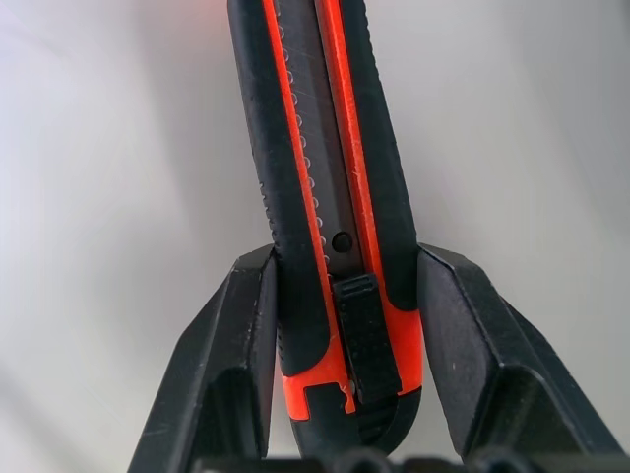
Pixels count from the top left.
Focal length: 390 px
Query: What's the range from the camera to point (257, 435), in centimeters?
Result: around 7.1 centimeters
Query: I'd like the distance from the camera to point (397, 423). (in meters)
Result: around 0.099 meters
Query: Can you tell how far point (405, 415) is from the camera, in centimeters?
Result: around 9.9 centimeters
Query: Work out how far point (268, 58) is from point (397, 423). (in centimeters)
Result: around 9.5 centimeters
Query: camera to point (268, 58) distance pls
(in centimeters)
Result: around 9.0 centimeters
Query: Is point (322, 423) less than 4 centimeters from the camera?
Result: no
